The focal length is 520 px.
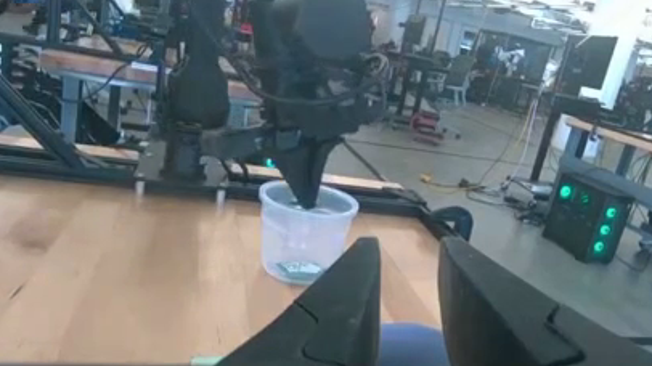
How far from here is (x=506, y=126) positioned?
483.5 centimetres

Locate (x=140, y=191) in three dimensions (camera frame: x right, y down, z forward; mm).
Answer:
(-242, 12, 693)

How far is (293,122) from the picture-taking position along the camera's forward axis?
0.461m

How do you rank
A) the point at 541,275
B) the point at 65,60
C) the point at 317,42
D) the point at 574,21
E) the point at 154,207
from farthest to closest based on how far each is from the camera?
the point at 574,21, the point at 541,275, the point at 65,60, the point at 154,207, the point at 317,42

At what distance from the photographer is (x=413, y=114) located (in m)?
5.098

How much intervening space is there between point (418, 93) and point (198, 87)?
182.55 inches

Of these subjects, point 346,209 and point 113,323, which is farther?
point 346,209

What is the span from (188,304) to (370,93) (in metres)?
0.244

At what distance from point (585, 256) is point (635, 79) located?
1.301 meters

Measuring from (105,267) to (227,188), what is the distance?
248 millimetres

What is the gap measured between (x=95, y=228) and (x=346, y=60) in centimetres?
33.8

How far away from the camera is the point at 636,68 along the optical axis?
11.402ft

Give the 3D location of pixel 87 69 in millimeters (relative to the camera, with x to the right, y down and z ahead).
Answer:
(-749, -357, 1676)

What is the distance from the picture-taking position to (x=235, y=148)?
0.462 meters

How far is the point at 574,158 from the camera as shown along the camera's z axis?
137.51 inches

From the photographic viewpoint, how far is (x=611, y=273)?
10.117 ft

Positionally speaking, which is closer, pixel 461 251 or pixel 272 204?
pixel 461 251

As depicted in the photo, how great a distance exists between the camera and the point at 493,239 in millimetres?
3297

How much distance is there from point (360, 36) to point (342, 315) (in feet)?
1.250

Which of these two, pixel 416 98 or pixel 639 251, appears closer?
pixel 639 251

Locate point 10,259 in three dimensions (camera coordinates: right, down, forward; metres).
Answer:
(-0.286, 0.069, 0.485)

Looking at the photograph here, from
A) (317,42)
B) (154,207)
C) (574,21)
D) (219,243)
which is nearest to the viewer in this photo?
(317,42)

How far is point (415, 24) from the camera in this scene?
5.062 meters
